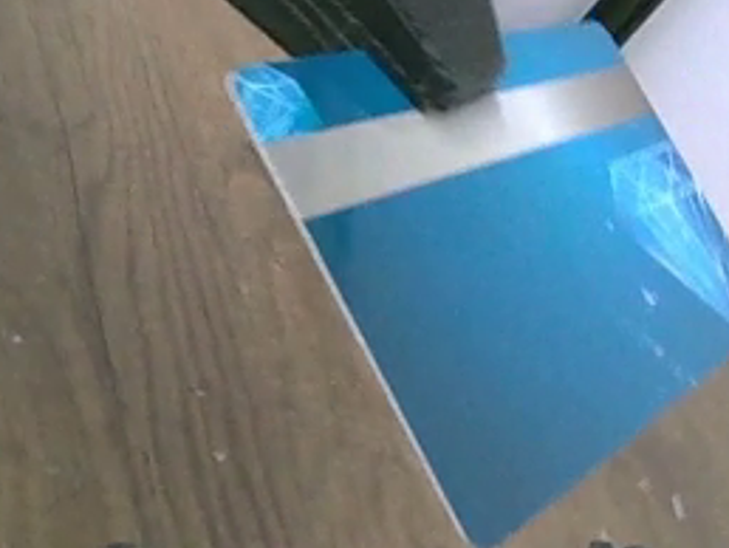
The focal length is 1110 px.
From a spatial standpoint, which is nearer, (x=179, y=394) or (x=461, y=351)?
(x=461, y=351)

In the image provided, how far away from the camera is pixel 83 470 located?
0.318 meters

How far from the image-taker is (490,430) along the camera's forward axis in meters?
0.116

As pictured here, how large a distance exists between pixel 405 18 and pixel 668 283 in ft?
0.180

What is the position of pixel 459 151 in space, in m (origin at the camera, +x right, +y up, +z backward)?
(0.011, 0.015, -0.131)

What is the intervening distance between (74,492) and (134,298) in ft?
0.293

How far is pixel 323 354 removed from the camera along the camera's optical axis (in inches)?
16.81

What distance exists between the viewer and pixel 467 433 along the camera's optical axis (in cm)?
11.4

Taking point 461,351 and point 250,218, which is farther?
point 250,218

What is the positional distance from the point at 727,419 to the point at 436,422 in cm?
53.6

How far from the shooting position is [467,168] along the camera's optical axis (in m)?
0.131

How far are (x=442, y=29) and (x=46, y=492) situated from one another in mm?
220

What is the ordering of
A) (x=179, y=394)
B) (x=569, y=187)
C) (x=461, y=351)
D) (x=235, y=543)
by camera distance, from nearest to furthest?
(x=461, y=351) < (x=569, y=187) < (x=235, y=543) < (x=179, y=394)

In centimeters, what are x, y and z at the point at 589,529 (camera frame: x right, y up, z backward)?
(9.1, -10.3, -45.2)

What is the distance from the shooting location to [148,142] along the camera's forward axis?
0.454 meters

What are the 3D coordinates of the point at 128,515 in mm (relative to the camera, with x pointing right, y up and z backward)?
(-67, -69, -318)

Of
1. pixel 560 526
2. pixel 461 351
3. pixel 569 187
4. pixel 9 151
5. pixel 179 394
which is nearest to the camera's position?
pixel 461 351

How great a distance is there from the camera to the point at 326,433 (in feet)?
1.299

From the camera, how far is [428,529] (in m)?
0.392

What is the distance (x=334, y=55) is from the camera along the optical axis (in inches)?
4.82

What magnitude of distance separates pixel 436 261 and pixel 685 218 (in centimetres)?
5.8
